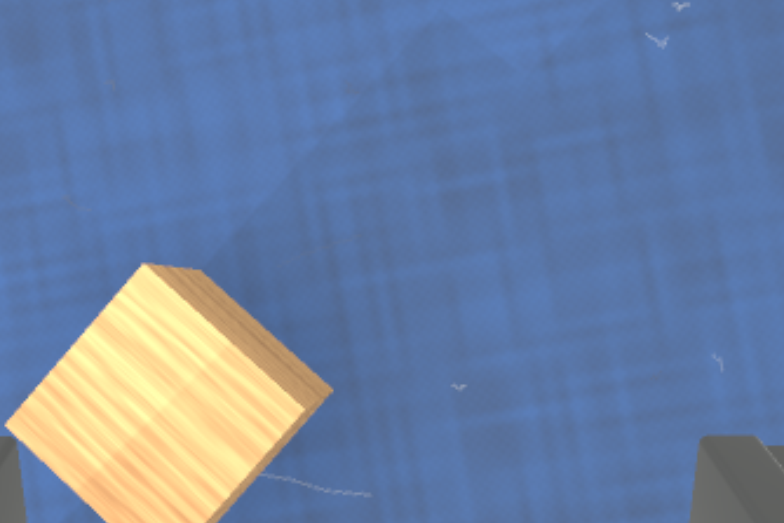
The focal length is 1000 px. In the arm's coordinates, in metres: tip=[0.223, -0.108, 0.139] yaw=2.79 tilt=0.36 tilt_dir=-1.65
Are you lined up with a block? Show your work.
Block: pixel (167, 409)
Spot straight below the gripper: (409, 404)
Error right in the image ~ -0.042 m
Error up in the image ~ 0.003 m
Image right, in the arm's axes = (cos(yaw), sin(yaw)) = (cos(2.79), sin(2.79)) = (-0.939, 0.344)
Image up, in the arm's axes = (-sin(yaw), cos(yaw)) = (-0.344, -0.939)
Move = error right * image right + error up * image up = -0.042 * (-0.939, 0.344) + 0.003 * (-0.344, -0.939) = (0.038, -0.017) m
Goal = tip + move = (0.223, -0.108) + (0.038, -0.017) = (0.261, -0.125) m
Distance to move = sqrt(0.038**2 + (-0.017)**2) = 0.042 m
Lined up (within 0.02 m)? 0.042 >= 0.02, so no
